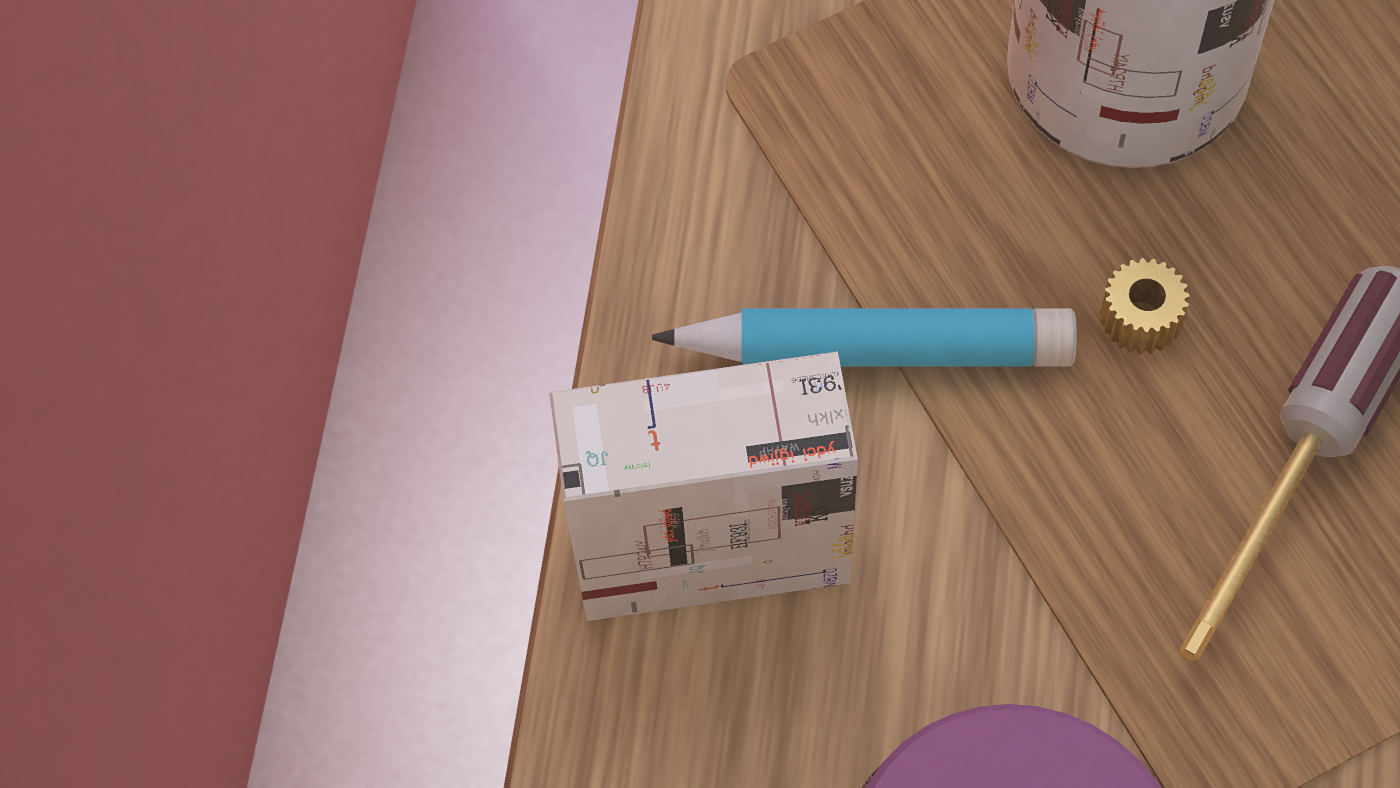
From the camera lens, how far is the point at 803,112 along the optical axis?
79.3 cm

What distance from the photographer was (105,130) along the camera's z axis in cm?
101.6

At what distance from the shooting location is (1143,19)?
706 millimetres

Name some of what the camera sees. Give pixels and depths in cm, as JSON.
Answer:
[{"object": "box", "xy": [708, 484], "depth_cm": 65.1}, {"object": "gear", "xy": [1152, 292], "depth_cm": 75.4}]

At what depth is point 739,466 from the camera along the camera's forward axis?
0.650m

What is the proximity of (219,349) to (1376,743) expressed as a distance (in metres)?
0.667

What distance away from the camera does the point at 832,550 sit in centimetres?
70.3

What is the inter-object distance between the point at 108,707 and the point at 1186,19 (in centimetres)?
60.0

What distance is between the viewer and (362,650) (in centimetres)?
138.8

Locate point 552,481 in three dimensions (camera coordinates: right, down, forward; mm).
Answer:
(-82, 48, 1428)

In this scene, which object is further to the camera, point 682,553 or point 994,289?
point 994,289

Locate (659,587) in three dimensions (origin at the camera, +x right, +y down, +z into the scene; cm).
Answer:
(-1.1, 5.3, 70.9)

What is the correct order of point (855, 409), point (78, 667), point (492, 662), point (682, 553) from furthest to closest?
point (492, 662), point (78, 667), point (855, 409), point (682, 553)

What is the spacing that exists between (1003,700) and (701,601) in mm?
88

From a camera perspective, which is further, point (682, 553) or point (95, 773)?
point (95, 773)

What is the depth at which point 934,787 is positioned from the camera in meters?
0.594

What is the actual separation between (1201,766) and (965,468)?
0.107 m

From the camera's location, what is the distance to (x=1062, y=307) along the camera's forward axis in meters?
0.761
